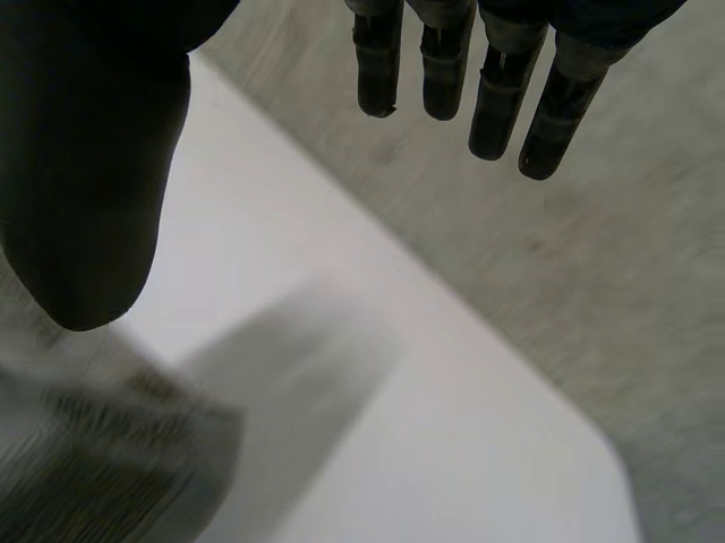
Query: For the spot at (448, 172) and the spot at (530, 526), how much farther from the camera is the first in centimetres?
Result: Around 19.3 centimetres
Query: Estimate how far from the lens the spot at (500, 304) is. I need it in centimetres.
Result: Around 52.7 centimetres
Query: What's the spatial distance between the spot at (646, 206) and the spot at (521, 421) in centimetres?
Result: Around 24.7 centimetres
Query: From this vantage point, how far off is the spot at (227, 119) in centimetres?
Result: Around 50.5 centimetres
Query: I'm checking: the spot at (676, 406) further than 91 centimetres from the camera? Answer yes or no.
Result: No
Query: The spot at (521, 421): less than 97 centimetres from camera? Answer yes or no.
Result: Yes
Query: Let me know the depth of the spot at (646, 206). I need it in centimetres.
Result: Around 44.2 centimetres
